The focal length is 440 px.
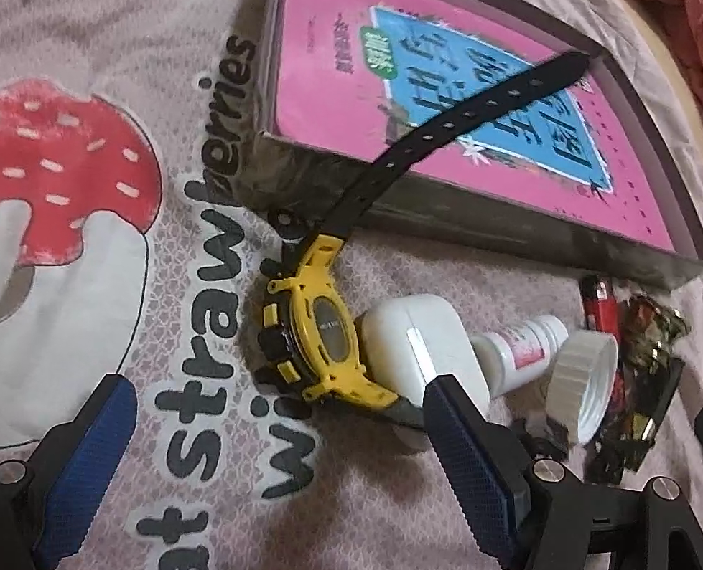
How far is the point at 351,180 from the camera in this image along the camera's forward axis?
0.151 metres

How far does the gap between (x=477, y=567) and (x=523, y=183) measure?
18.3 cm

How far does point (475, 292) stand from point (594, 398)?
0.082 metres

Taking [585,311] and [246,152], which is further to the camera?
[585,311]

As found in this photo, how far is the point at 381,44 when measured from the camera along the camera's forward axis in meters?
0.229

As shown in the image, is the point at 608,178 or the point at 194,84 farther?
the point at 608,178

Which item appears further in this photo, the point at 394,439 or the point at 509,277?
the point at 509,277

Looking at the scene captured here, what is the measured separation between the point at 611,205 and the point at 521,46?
0.151 meters

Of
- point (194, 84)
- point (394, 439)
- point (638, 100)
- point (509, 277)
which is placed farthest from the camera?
point (638, 100)

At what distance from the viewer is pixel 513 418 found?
17.8 centimetres

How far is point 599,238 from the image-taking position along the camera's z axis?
18.7 cm

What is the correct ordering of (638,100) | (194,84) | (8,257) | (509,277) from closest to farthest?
1. (8,257)
2. (194,84)
3. (509,277)
4. (638,100)

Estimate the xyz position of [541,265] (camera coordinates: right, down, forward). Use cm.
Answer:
(9.6, -0.9, 20.8)

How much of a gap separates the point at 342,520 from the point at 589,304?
0.163 meters

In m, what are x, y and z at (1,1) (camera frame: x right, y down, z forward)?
(-0.179, -0.152, 0.142)

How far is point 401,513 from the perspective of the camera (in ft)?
0.464

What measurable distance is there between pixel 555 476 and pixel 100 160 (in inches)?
6.65

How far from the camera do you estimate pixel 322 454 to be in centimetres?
13.8

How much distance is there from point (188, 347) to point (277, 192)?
0.064 meters

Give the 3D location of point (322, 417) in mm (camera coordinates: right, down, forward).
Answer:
(-9, 45, 144)

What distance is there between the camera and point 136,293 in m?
0.131

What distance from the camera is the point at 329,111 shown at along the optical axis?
0.620 ft

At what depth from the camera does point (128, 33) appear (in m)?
0.171
